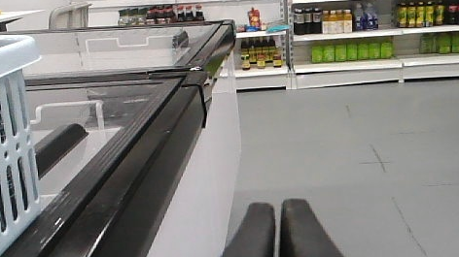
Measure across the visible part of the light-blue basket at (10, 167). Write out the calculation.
True size: about 16.2 cm
Edges: (10, 36), (10, 245)
Size in the image = 245 - 36 = 209 px
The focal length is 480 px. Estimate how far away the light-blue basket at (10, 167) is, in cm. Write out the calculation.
Distance from the camera = focal length * true size / size in the image = 480 * 16.2 / 209 = 37.2 cm
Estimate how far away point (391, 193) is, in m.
2.18
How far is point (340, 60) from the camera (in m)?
4.15
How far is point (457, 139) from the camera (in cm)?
276.2
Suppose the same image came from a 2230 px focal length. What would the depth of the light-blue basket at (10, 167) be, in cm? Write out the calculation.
Distance from the camera = focal length * true size / size in the image = 2230 * 16.2 / 209 = 172.9 cm
